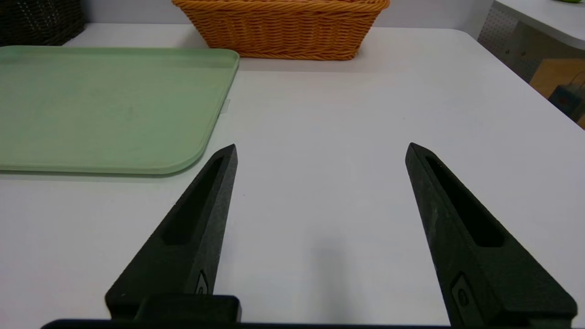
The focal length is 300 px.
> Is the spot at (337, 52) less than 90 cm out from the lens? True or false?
True
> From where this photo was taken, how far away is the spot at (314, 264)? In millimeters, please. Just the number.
202
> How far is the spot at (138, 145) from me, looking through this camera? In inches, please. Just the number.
11.6
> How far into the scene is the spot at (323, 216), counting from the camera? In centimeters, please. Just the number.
23.2
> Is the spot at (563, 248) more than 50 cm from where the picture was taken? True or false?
False
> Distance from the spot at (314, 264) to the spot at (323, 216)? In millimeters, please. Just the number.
42
